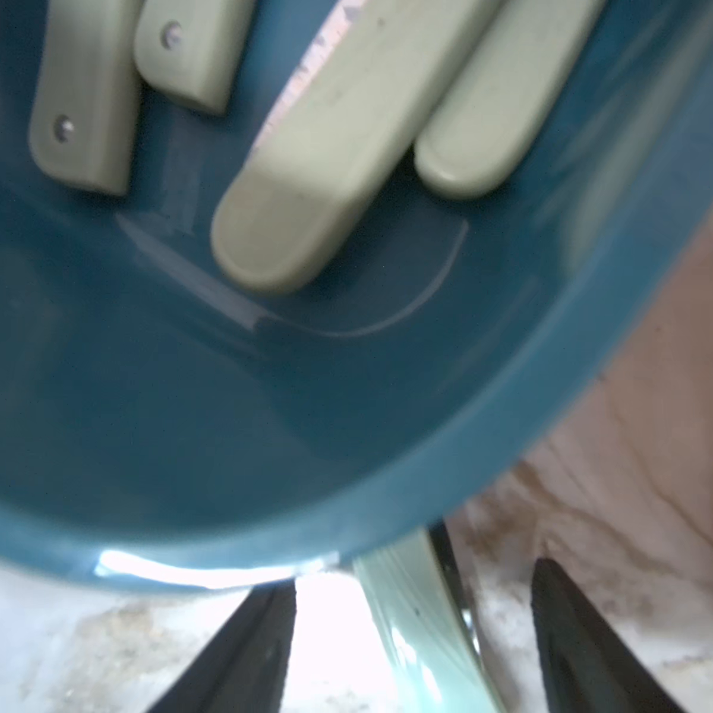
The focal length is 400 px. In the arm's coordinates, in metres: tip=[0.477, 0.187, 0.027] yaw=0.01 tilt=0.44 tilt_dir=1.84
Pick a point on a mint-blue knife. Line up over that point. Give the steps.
Mint-blue knife: pixel (409, 622)
Going straight down, the gripper lands at: (418, 579)
Error right in the image: about -0.002 m
Error up in the image: about -0.011 m
Image right, in the arm's axes = (cos(yaw), sin(yaw)) = (cos(0.01), sin(0.01)) = (1.000, 0.010)
Image up, in the arm's axes = (-sin(yaw), cos(yaw)) = (-0.010, 1.000)
Move = error right * image right + error up * image up = -0.002 * (1.000, 0.010) + (-0.011) * (-0.010, 1.000) = (-0.002, -0.011) m
New position = tip + move = (0.477, 0.187) + (-0.002, -0.011) = (0.475, 0.176) m
Length of the move = sqrt((-0.002)^2 + (-0.011)^2) = 0.011 m
Lined up before the move (within 0.02 m)? 0.011 < 0.02, so yes
